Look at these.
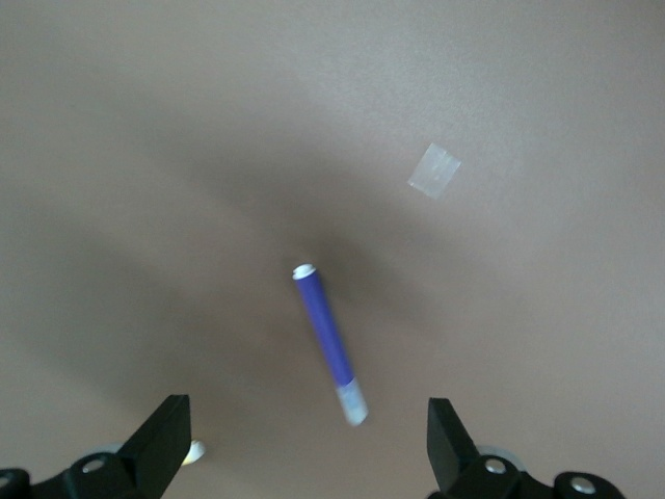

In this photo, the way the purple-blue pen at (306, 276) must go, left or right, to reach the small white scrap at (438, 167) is right.
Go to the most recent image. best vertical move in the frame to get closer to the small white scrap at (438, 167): up
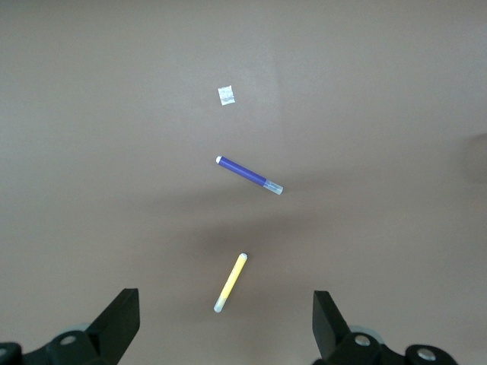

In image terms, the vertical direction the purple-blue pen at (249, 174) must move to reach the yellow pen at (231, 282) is down.
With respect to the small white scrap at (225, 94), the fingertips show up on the right side of the frame.
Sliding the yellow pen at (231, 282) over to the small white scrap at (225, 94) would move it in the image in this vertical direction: up.
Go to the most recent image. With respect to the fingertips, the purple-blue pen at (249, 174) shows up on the right side of the frame.
